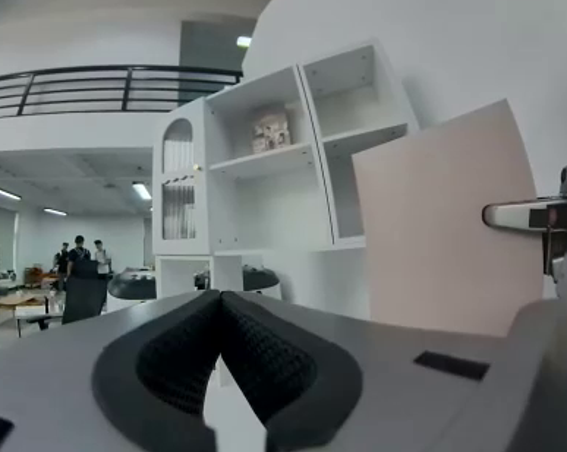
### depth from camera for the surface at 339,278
133 cm

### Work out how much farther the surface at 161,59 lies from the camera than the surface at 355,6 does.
143 cm

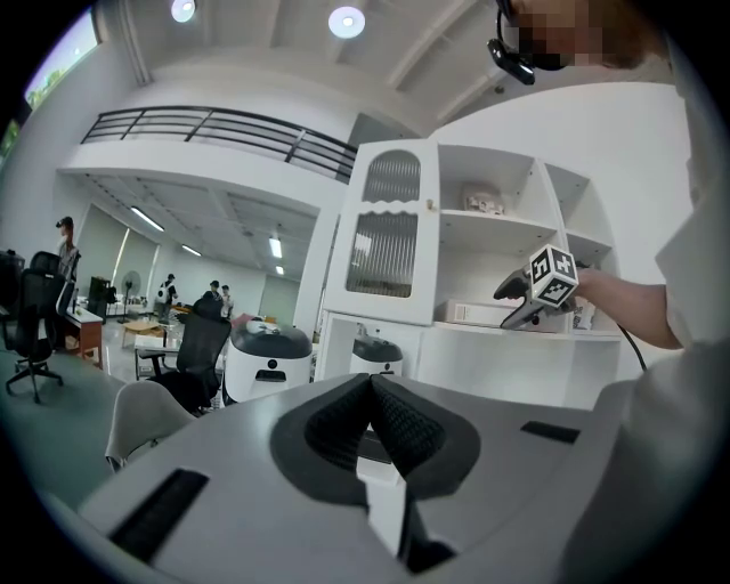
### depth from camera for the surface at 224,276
428 cm

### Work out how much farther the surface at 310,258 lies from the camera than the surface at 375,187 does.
130 cm

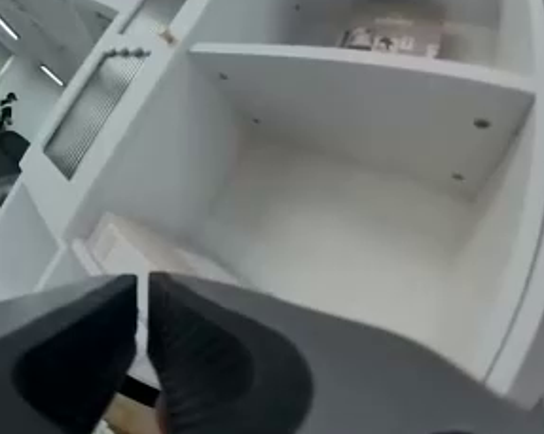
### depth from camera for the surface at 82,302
8 cm

